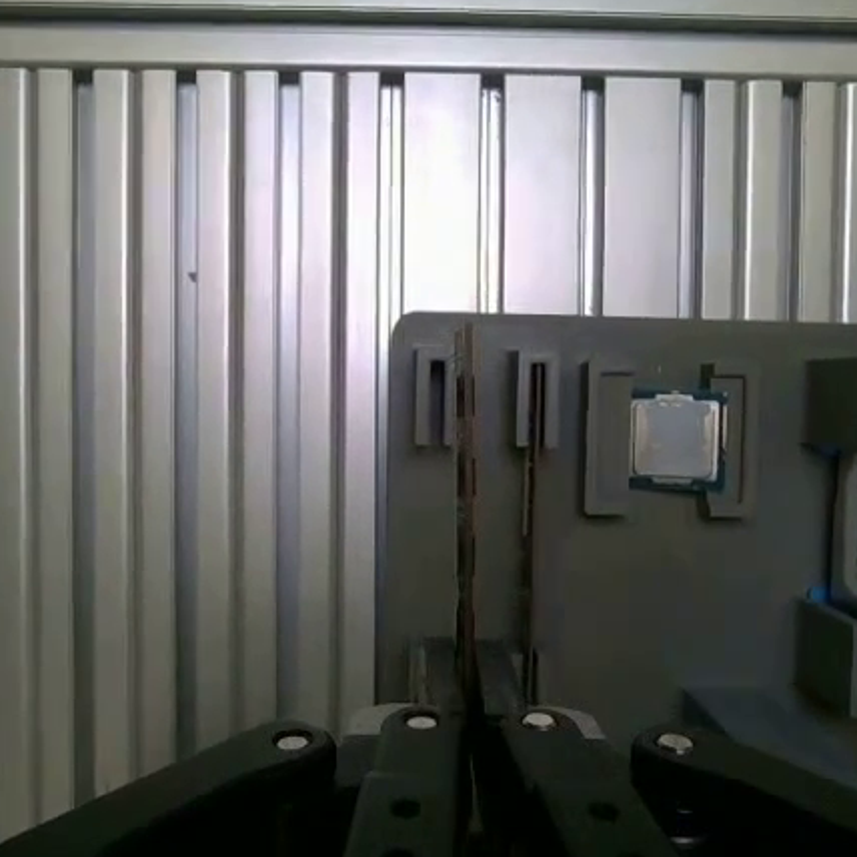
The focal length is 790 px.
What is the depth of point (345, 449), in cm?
30.5
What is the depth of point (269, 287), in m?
0.305
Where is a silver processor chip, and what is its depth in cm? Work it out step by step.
Pixel: (677, 429)
Opposite edges: (677, 393), (677, 483)
Apparent size = 483 - 393 = 90 px
Actual size ≈ 3.3 cm
Depth = focal length · actual size / apparent size = 790 · 3.3 / 90 = 29.0 cm
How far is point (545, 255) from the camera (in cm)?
30.5
